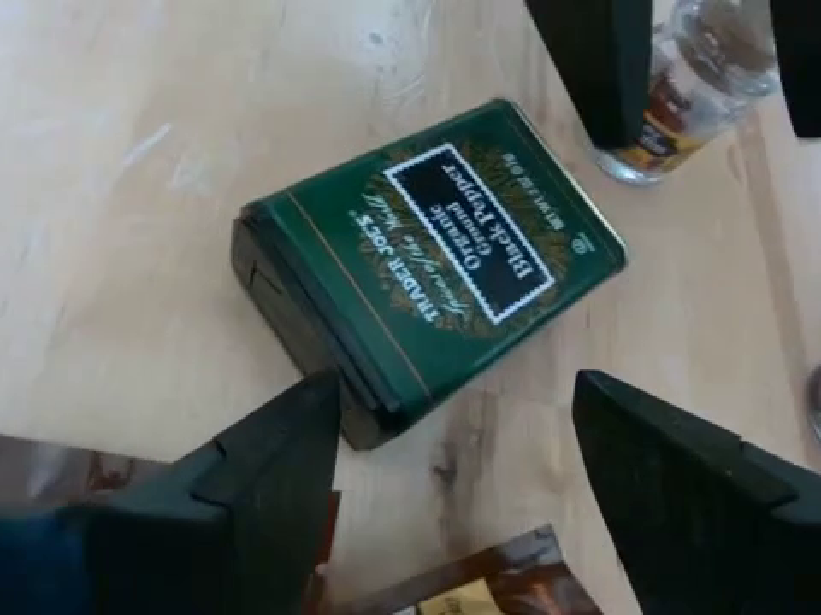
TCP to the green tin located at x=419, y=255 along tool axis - 2.1 centimeters
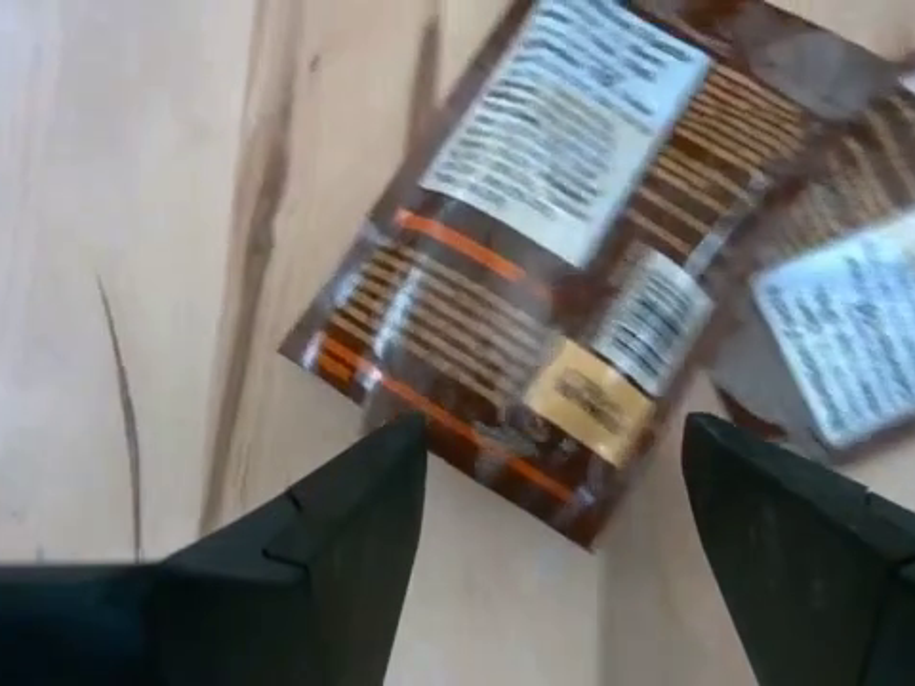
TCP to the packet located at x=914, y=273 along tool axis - 3.2 centimeters
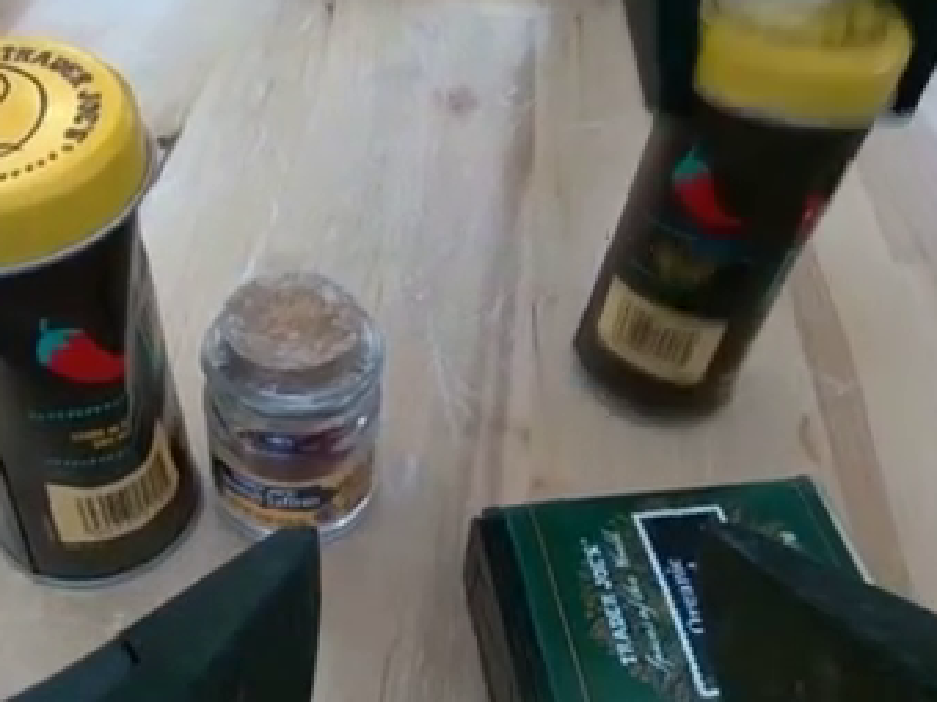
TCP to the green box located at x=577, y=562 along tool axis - 6.8 centimeters
